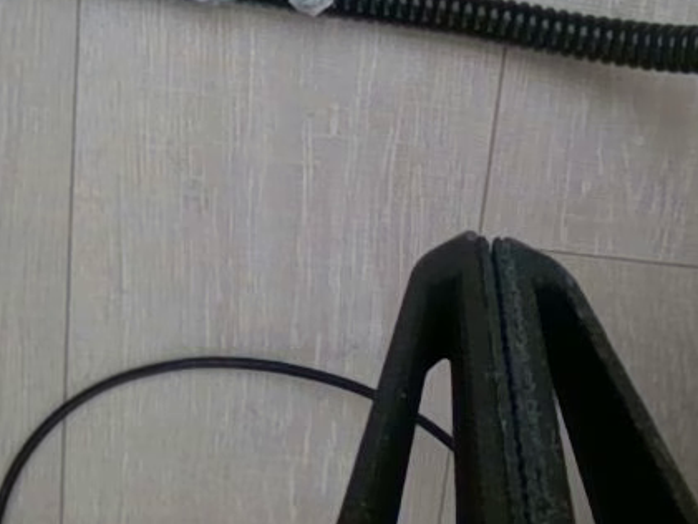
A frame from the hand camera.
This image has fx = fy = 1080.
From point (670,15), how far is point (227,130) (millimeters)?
224 millimeters.

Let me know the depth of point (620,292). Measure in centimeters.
55.4 centimeters.

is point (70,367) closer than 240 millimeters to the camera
Nope.

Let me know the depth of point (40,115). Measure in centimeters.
53.9 centimeters.

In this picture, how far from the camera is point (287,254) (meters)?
0.553 meters.

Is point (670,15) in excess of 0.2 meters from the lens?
Yep.

